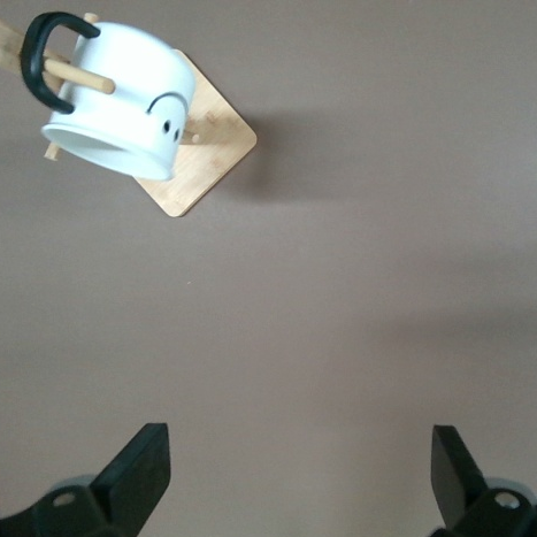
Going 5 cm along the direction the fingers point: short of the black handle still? yes
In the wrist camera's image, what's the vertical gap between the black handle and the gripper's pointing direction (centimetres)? up: 20.3 cm
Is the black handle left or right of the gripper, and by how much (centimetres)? left: 15.8 cm
